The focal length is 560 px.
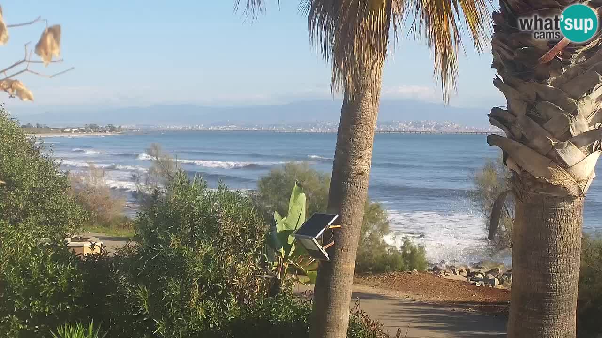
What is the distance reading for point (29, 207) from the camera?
1000 centimetres

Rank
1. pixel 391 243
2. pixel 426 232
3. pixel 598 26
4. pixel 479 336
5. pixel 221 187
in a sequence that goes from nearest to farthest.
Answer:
pixel 598 26
pixel 221 187
pixel 479 336
pixel 391 243
pixel 426 232

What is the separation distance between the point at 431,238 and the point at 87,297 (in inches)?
792

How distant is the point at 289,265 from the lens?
639cm

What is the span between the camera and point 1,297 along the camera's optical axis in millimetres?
5215

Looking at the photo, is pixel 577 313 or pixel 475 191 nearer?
pixel 577 313

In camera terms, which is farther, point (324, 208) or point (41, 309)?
point (324, 208)

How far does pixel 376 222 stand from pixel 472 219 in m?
13.9

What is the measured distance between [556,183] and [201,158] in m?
60.1

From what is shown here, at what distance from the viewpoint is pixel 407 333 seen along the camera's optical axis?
7.93 metres

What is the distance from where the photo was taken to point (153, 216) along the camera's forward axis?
233 inches

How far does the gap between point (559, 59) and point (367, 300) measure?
897cm

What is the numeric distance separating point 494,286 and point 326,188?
18.2 ft

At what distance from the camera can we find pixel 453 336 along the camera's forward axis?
27.2ft

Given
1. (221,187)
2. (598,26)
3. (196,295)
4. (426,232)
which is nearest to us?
(598,26)

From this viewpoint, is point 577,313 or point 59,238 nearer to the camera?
point 59,238

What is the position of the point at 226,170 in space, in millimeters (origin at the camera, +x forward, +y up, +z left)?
(50031, -105, 6614)

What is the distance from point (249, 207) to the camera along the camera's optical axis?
6.05 meters

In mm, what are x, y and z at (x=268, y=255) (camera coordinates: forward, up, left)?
(6074, -936, 349)

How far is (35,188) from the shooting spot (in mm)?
10109

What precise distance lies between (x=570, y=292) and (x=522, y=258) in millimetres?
263

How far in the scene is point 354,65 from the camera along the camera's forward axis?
4.14 meters

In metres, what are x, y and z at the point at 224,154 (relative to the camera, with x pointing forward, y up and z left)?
(66.69, 1.76, 9.15)
